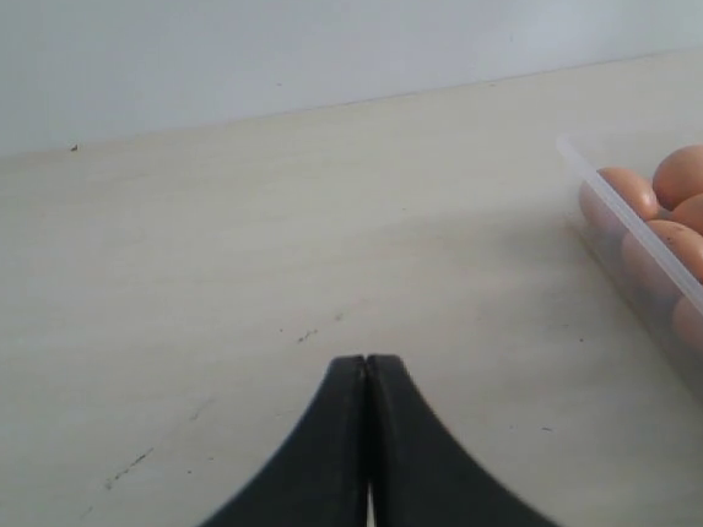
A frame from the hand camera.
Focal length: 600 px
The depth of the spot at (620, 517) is 26.3 cm.
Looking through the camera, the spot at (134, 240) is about 48.5 cm away.
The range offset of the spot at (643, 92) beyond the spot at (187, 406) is 27.2 cm.
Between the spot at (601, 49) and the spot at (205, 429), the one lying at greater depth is the spot at (601, 49).
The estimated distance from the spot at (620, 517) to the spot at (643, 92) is 48.5 cm.
